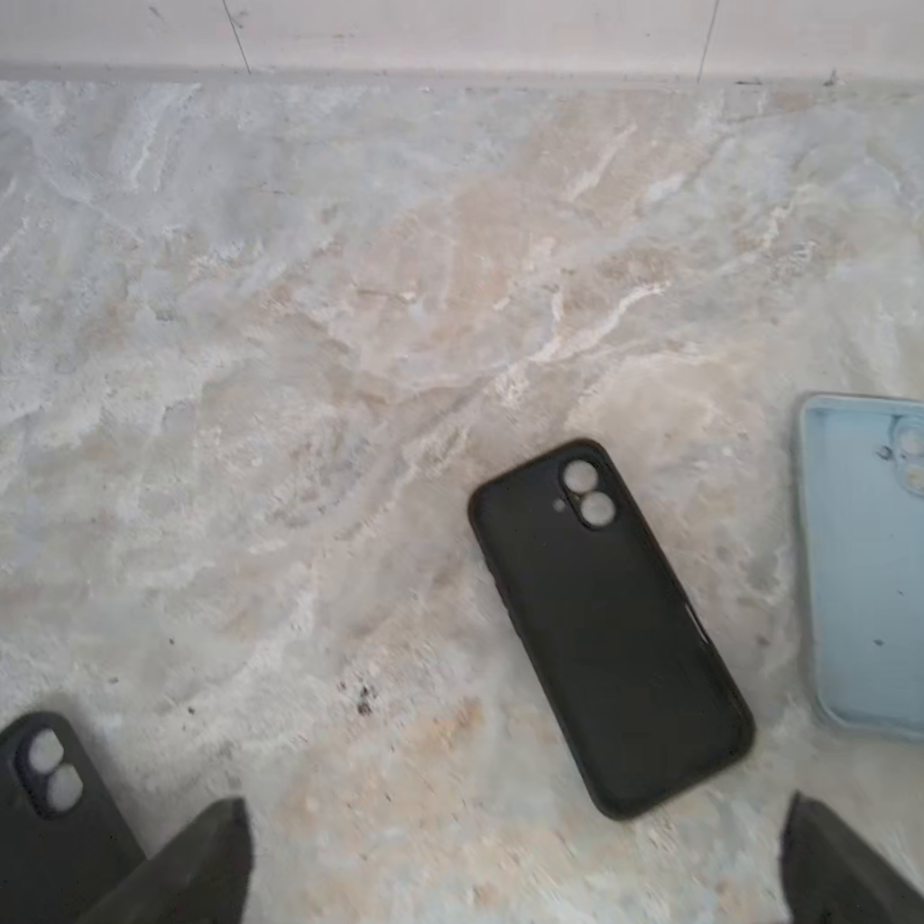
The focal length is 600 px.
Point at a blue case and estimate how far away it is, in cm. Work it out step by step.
Location: (891, 564)
Edges: (867, 396), (908, 738)
Size in pixels = sqrt((908 - 867)^2 + (738 - 396)^2) = 344 px
True size ≈ 15.2 cm
Distance = focal length * true size / size in pixels = 600 * 15.2 / 344 = 26.5 cm
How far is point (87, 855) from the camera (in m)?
0.245
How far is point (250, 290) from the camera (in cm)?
35.5
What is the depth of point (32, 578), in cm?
29.1
